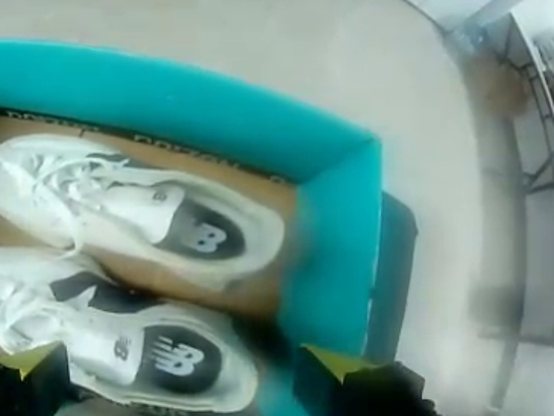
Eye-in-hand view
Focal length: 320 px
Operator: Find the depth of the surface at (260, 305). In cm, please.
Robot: about 33.9 centimeters
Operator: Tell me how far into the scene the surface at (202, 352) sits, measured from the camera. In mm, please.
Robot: about 261 millimeters
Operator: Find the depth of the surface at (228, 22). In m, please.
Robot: about 1.334 meters
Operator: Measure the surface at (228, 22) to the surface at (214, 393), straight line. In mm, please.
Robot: about 1517 millimeters
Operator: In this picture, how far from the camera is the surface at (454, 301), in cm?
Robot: about 162.3 centimeters
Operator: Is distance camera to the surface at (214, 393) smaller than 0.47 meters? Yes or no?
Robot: yes
